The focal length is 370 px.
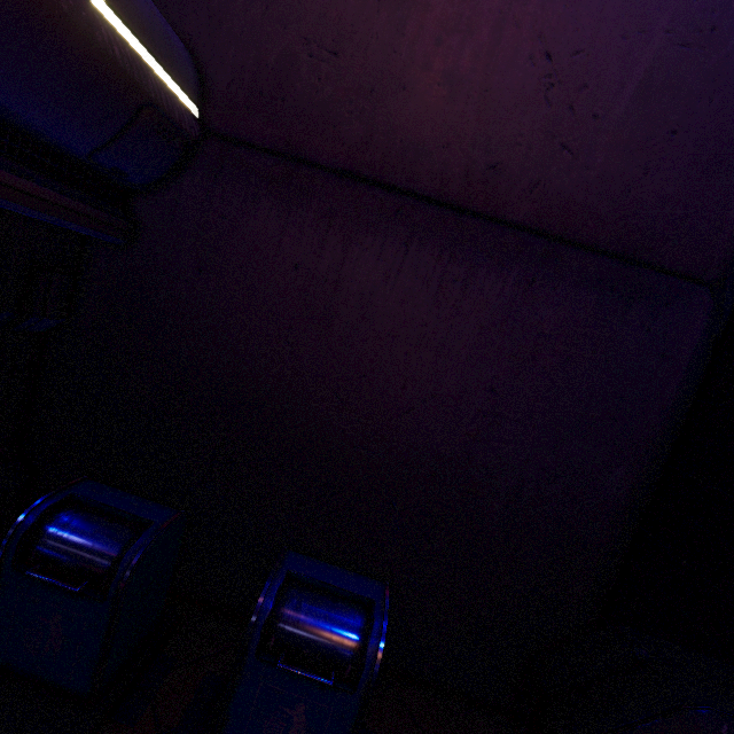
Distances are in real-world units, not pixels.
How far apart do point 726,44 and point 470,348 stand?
2.88 metres

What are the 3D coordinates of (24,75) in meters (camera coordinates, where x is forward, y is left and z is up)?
(1.88, 1.75, 1.49)

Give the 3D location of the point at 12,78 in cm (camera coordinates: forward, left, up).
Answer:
(186, 179, 146)

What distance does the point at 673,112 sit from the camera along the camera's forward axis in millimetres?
2777

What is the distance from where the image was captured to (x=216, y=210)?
3104mm

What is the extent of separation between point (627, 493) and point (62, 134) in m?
4.84

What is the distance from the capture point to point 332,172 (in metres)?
3.07

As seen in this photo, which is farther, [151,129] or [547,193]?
[547,193]

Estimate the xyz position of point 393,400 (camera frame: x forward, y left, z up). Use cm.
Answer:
(314, -23, -29)

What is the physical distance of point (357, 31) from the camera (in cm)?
289

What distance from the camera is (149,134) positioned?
8.64 feet

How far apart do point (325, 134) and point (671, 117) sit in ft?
8.71

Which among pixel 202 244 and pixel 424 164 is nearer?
pixel 424 164

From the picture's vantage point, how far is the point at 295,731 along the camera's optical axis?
2260 millimetres

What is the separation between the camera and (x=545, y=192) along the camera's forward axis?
114 inches

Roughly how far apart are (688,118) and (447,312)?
228 centimetres

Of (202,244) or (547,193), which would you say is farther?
(202,244)

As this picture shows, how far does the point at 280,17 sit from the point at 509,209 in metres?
2.38

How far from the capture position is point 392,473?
10.5ft

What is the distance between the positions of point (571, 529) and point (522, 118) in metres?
3.37

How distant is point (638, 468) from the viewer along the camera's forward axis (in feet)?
9.96
